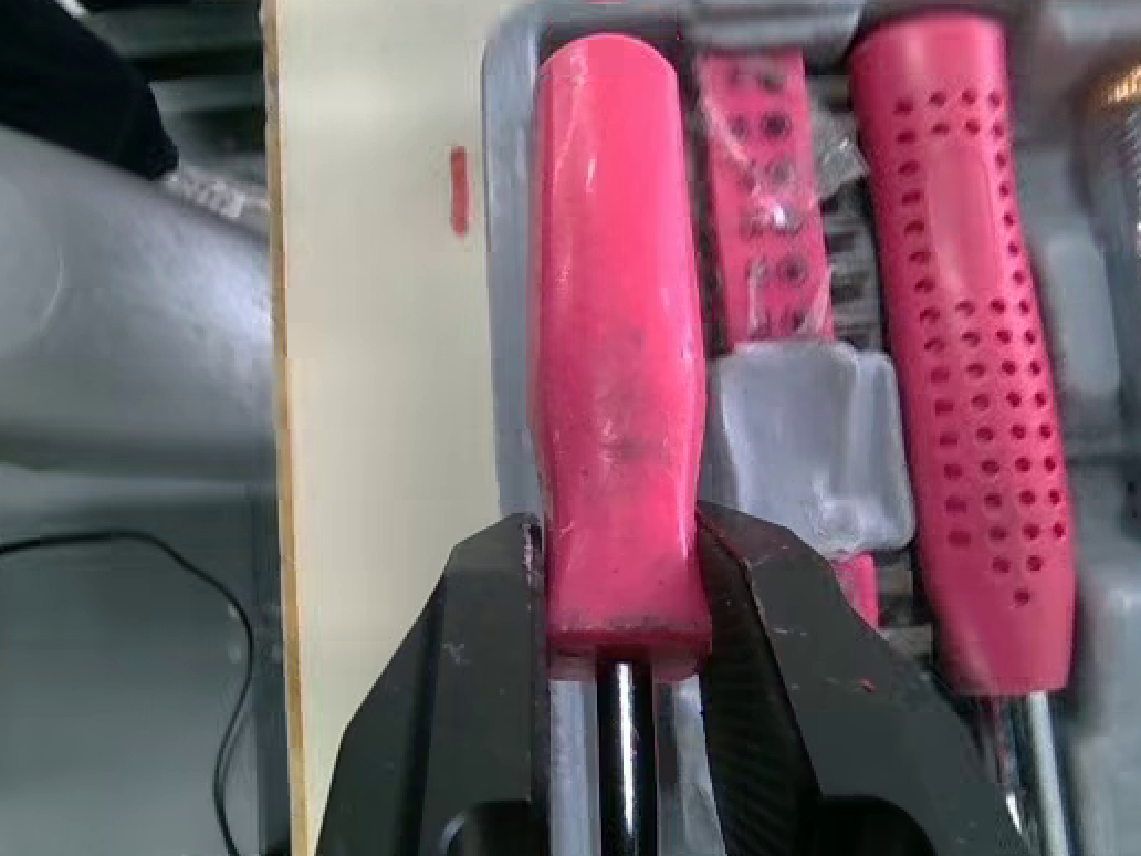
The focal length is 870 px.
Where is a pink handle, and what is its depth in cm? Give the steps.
Position in the image: (925, 76)
Edge pixels: (920, 19), (1019, 693)
Apparent span = √((1019 - 920)² + (693 - 19)²) = 681 px
Actual span ≈ 9.9 cm
Distance from the camera = focal length · actual span / apparent span = 870 · 9.9 / 681 = 12.6 cm
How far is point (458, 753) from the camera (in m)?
0.061
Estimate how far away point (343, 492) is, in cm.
14.9
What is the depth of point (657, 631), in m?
0.082
